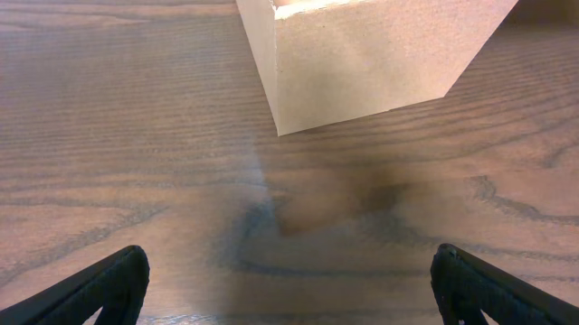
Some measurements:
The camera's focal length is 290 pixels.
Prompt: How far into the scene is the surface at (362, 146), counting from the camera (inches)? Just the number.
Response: 8.2

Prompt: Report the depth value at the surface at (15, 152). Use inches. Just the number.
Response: 8.1

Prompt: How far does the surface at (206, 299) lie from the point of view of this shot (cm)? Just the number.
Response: 16.4

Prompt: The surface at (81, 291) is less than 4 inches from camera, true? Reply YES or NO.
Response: YES.

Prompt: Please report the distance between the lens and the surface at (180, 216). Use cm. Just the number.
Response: 18.5

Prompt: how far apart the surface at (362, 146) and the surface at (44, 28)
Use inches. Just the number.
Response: 11.6

